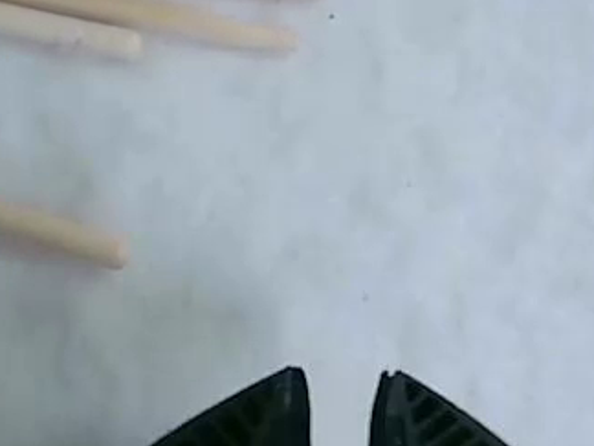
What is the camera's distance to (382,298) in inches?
8.55

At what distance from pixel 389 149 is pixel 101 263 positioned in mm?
81

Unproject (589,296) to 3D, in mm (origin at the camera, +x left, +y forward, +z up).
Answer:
(-84, 234, -21)

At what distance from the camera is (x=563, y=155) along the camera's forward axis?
0.784 ft

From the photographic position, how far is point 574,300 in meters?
0.232

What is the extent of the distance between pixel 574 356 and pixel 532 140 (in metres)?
0.063

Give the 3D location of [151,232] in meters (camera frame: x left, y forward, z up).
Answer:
(0.036, 0.205, -0.002)

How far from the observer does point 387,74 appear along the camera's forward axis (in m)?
0.227

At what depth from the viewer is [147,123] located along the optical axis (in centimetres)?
20.8

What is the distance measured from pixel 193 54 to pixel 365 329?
0.083m

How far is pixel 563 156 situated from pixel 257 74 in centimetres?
9.3

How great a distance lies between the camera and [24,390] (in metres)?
0.193

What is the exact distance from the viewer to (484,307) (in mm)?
224

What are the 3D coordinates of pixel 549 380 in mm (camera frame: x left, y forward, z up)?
(-70, 226, -44)

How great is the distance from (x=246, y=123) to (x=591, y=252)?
10.7 centimetres

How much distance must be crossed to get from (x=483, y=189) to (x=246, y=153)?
68mm

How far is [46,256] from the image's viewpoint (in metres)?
0.198

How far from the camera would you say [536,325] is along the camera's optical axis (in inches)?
8.97
